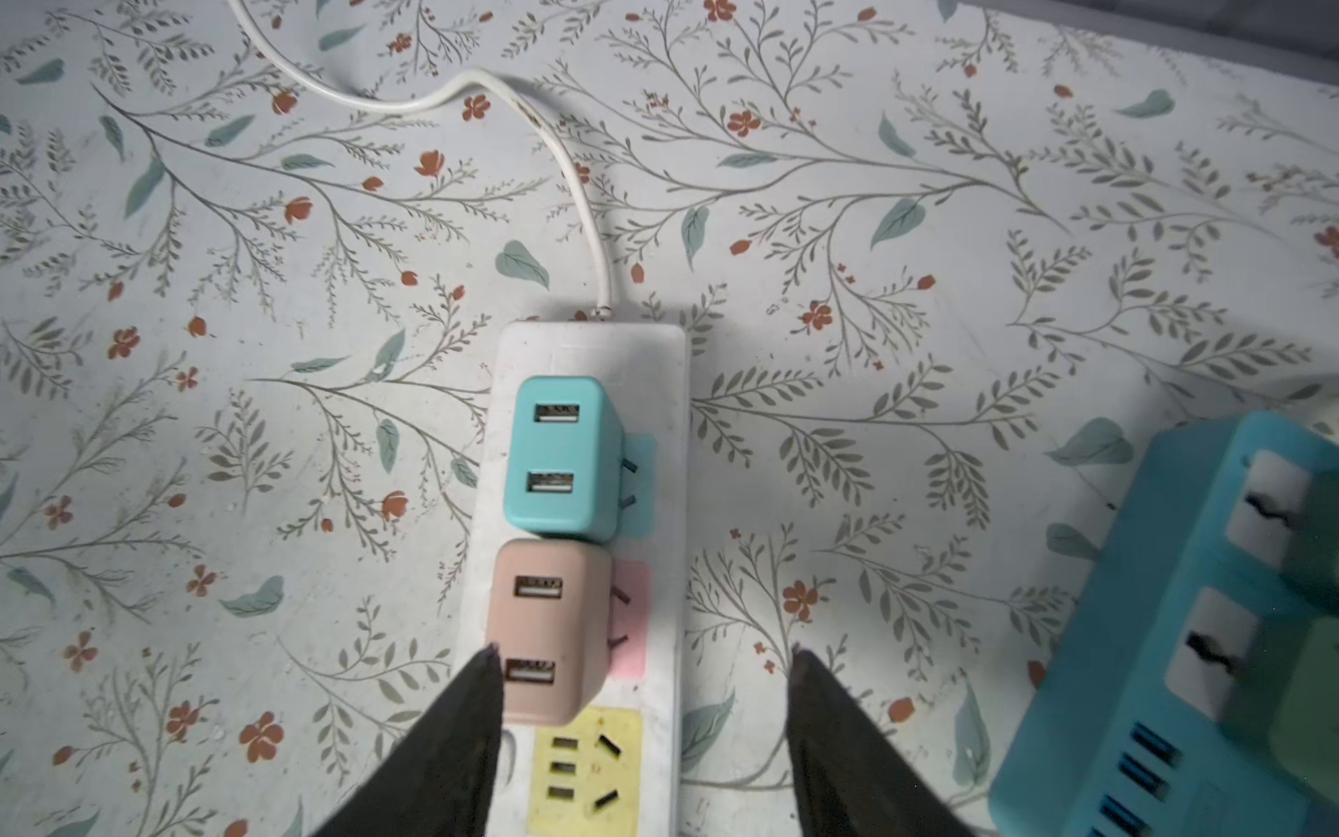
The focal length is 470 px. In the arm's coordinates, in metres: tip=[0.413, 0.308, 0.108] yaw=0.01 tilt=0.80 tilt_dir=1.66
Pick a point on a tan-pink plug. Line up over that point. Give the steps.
Tan-pink plug: at (545, 622)
Going straight down, the gripper lands at: (655, 638)
Error right in the image ~ -0.025 m
Error up in the image ~ 0.007 m
Image right, in the arm's axes = (cos(yaw), sin(yaw)) = (cos(0.01), sin(0.01)) = (1.000, 0.010)
Image up, in the arm's axes = (-sin(yaw), cos(yaw)) = (-0.010, 1.000)
Move = error right * image right + error up * image up = -0.025 * (1.000, 0.010) + 0.007 * (-0.010, 1.000) = (-0.025, 0.007) m
Target = tip + move = (0.413, 0.308) + (-0.025, 0.007) = (0.388, 0.315) m
Distance to move = sqrt((-0.025)**2 + 0.007**2) = 0.026 m
Lined up already (within 0.02 m)? 0.026 >= 0.02, so no
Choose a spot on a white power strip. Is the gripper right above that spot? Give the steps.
White power strip: at (664, 507)
Going straight down, the gripper lands at: (655, 638)
Error right in the image ~ 0.003 m
Error up in the image ~ 0.040 m
Image right, in the arm's axes = (cos(yaw), sin(yaw)) = (cos(0.01), sin(0.01)) = (1.000, 0.010)
Image up, in the arm's axes = (-sin(yaw), cos(yaw)) = (-0.010, 1.000)
Move = error right * image right + error up * image up = 0.003 * (1.000, 0.010) + 0.040 * (-0.010, 1.000) = (0.003, 0.040) m
Target = tip + move = (0.413, 0.308) + (0.003, 0.040) = (0.416, 0.348) m
Distance to move = sqrt(0.003**2 + 0.040**2) = 0.040 m
Lined up (within 0.02 m)? 0.040 >= 0.02, so no
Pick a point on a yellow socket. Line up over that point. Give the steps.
Yellow socket: at (584, 772)
Going straight down, the gripper lands at: (655, 638)
Error right in the image ~ -0.022 m
Error up in the image ~ -0.036 m
Image right, in the arm's axes = (cos(yaw), sin(yaw)) = (cos(0.01), sin(0.01)) = (1.000, 0.010)
Image up, in the arm's axes = (-sin(yaw), cos(yaw)) = (-0.010, 1.000)
Move = error right * image right + error up * image up = -0.022 * (1.000, 0.010) + (-0.036) * (-0.010, 1.000) = (-0.022, -0.036) m
Target = tip + move = (0.413, 0.308) + (-0.022, -0.036) = (0.391, 0.272) m
Distance to move = sqrt((-0.022)**2 + (-0.036)**2) = 0.042 m
Lined up already (within 0.02 m)? 0.042 >= 0.02, so no
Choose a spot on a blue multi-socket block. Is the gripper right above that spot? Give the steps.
Blue multi-socket block: at (1194, 615)
Going straight down, the gripper lands at: (655, 638)
Error right in the image ~ 0.166 m
Error up in the image ~ 0.006 m
Image right, in the arm's axes = (cos(yaw), sin(yaw)) = (cos(0.01), sin(0.01)) = (1.000, 0.010)
Image up, in the arm's axes = (-sin(yaw), cos(yaw)) = (-0.010, 1.000)
Move = error right * image right + error up * image up = 0.166 * (1.000, 0.010) + 0.006 * (-0.010, 1.000) = (0.166, 0.008) m
Target = tip + move = (0.413, 0.308) + (0.166, 0.008) = (0.579, 0.316) m
Distance to move = sqrt(0.166**2 + 0.008**2) = 0.166 m
Lined up (within 0.02 m)? 0.166 >= 0.02, so no
